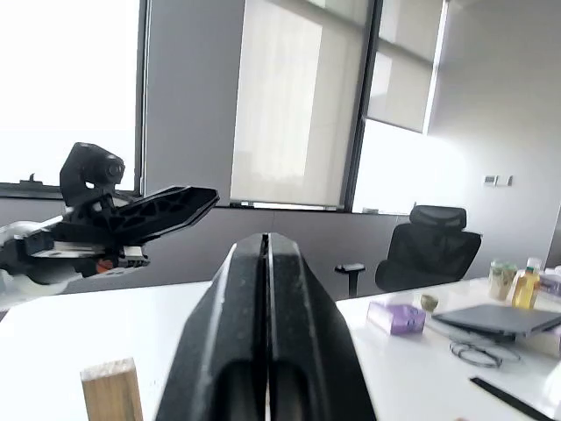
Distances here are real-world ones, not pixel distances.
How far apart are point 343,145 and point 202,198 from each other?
199.5 cm

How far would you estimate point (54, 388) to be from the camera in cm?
44.5

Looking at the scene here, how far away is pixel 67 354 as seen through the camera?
0.53 m

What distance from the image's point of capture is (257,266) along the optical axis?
0.07 meters

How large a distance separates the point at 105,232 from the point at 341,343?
0.26 metres

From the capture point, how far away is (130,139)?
1.40 meters

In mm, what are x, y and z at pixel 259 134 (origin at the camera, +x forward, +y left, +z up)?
(1703, 89, 584)

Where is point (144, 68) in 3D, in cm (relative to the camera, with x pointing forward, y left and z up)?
(130.7, 62.9, 76.9)

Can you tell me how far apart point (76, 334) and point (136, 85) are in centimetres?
125.4

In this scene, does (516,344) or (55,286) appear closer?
(55,286)

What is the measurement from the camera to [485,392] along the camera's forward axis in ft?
1.78

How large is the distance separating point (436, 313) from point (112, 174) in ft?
3.17

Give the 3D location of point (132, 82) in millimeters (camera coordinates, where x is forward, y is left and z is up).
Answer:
(1365, 715, 731)

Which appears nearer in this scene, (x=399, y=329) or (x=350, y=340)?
(x=350, y=340)

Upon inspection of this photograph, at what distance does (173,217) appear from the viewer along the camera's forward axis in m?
0.24

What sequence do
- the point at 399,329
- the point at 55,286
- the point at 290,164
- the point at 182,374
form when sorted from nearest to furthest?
the point at 182,374, the point at 55,286, the point at 399,329, the point at 290,164

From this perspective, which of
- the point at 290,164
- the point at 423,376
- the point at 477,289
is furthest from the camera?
the point at 290,164

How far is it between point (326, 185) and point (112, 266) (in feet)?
6.20

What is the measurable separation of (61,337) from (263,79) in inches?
64.35

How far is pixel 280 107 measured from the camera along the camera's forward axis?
5.732 ft

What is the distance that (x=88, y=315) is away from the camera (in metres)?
0.68

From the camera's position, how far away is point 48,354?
52.3cm

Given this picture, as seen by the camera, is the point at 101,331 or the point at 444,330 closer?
the point at 101,331
